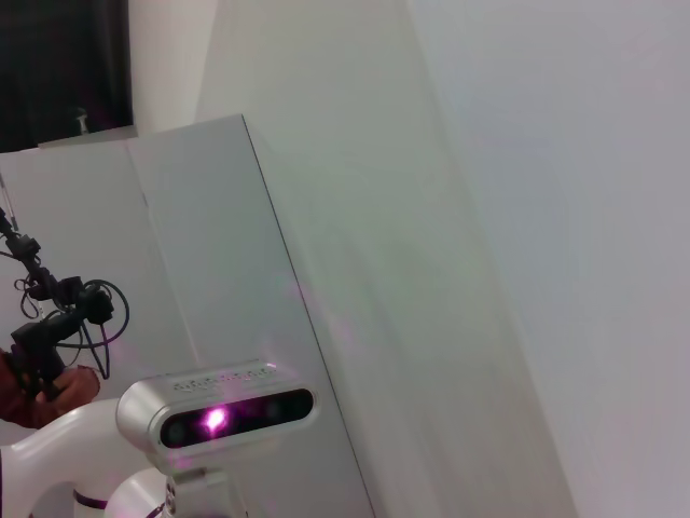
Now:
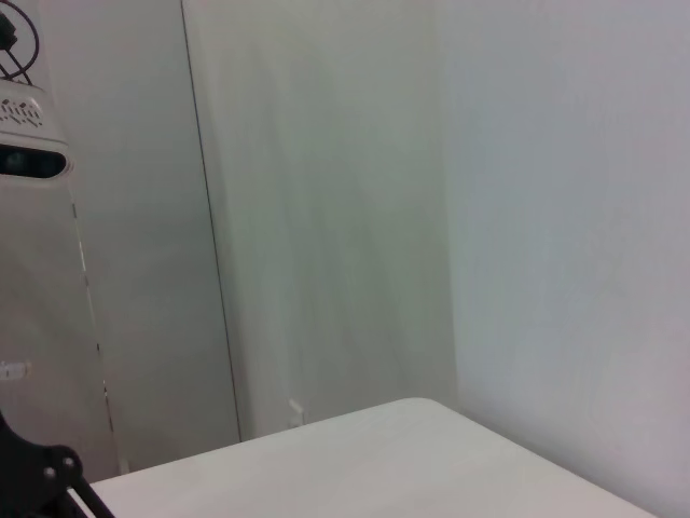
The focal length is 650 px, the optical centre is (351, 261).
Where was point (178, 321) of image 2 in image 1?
[320, 486]
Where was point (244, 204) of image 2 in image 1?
[358, 367]
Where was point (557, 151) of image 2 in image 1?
[617, 309]
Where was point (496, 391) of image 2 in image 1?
out of view
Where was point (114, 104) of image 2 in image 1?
[235, 300]
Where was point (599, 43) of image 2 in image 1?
[625, 219]
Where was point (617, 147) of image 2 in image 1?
[666, 304]
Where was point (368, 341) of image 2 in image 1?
[497, 491]
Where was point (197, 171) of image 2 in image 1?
[313, 341]
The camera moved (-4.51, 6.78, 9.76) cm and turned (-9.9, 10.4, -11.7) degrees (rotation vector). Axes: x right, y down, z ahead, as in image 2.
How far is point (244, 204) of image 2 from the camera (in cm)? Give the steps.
In image 1: (358, 367)
Lens distortion: small
Corrected for the turn = (358, 367) rotated by (9.9, -10.4, 11.7) degrees = (230, 242)
Parallax in y = 242 − 204 = 38 px
Pixels from centre = 242 − 261 = -19 px
Depth = (focal length × move down − pixels from centre × move ahead) / parallax = (650 × 6.78 − (-19) × 9.76) / 38 = (4407 − (-185.44)) / 38 = 4592.44 / 38 = 120.9 cm
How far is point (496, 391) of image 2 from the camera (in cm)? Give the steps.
In image 1: out of view, so can't triangulate
Depth by eye ≈ 70.0 cm
